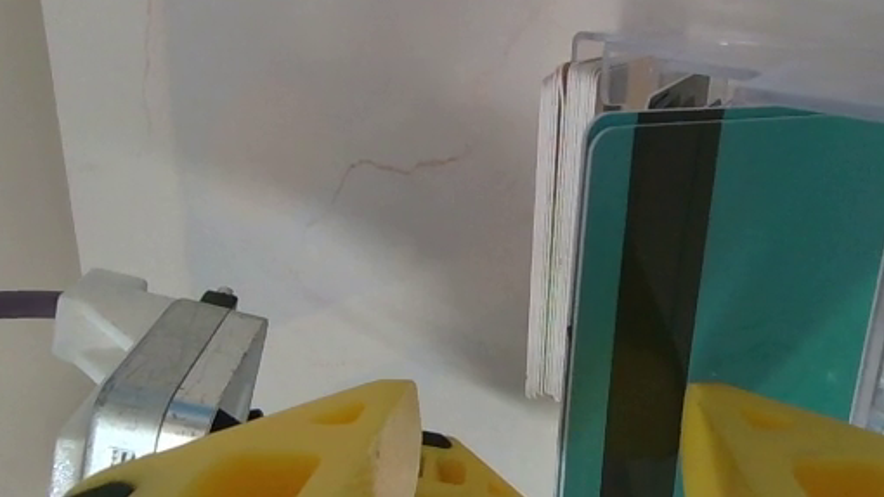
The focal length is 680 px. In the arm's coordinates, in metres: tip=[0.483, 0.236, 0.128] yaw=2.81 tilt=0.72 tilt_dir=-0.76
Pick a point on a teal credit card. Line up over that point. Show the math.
Teal credit card: at (739, 224)
Going straight down, the gripper lands at: (571, 397)
Error right in the image ≈ 0.016 m
Error up in the image ≈ 0.025 m
Image right, in the arm's axes = (cos(yaw), sin(yaw)) = (cos(2.81), sin(2.81)) = (-0.946, 0.326)
Image up, in the arm's axes = (-sin(yaw), cos(yaw)) = (-0.326, -0.946)
Move = error right · image right + error up · image up = 0.016 · (-0.946, 0.326) + 0.025 · (-0.326, -0.946) = (-0.023, -0.018) m
Target = tip + move = (0.483, 0.236) + (-0.023, -0.018) = (0.460, 0.218) m
Distance to move = √((-0.023)² + (-0.018)²) = 0.029 m
Lined up before moving (within 0.02 m)? 0.029 ≥ 0.02, so no
